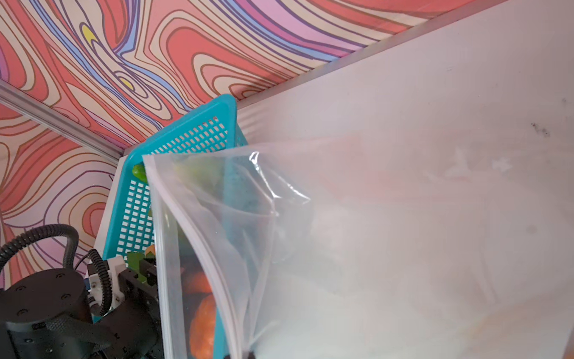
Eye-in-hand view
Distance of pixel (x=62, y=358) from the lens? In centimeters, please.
approximately 17.5 centimeters

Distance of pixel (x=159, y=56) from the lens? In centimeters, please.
approximately 50.6 centimeters

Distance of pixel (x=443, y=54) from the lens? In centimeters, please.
approximately 38.3 centimeters

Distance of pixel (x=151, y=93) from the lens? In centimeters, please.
approximately 58.2 centimeters

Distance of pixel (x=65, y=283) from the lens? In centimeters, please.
approximately 19.2 centimeters

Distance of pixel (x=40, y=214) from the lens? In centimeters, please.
approximately 59.9 centimeters

